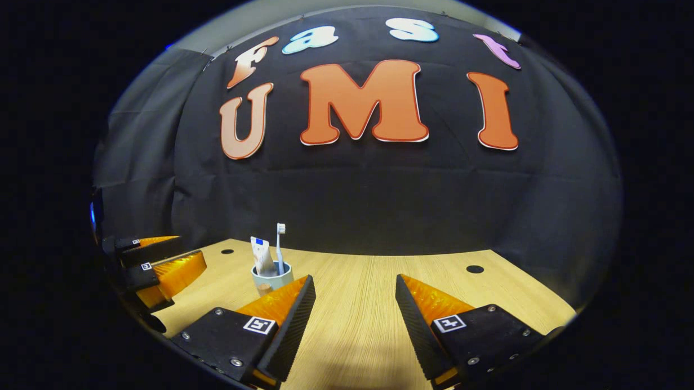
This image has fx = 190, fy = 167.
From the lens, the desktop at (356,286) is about 16.2 in away.
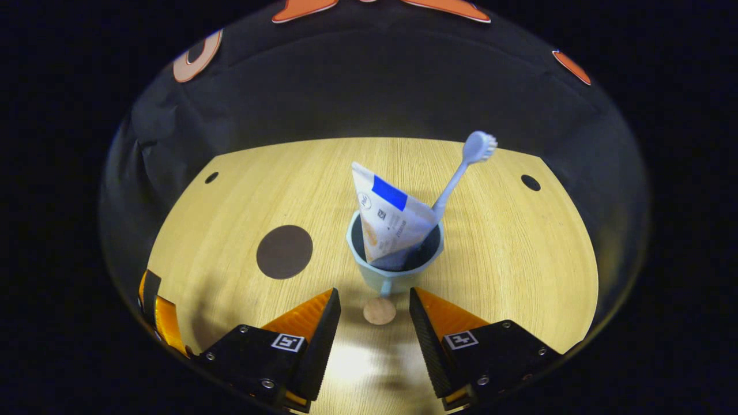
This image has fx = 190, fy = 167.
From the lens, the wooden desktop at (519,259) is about 7.8 in away.
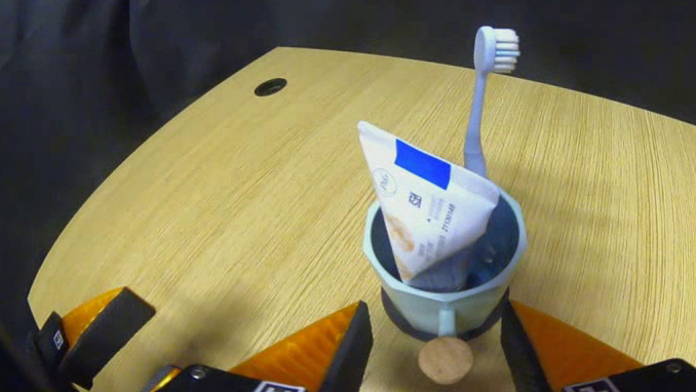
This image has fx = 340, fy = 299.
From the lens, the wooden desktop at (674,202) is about 8.3 in away.
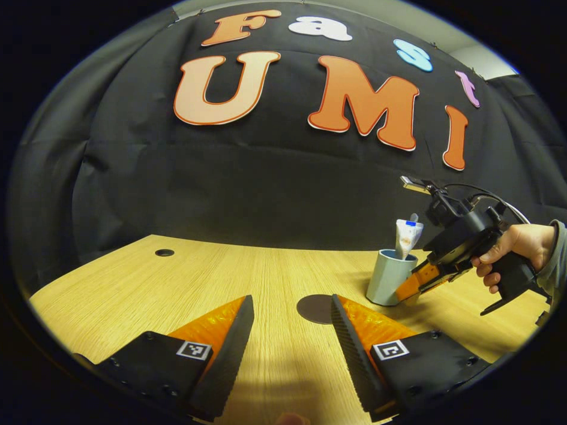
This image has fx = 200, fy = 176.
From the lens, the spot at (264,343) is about 8.0 in away.
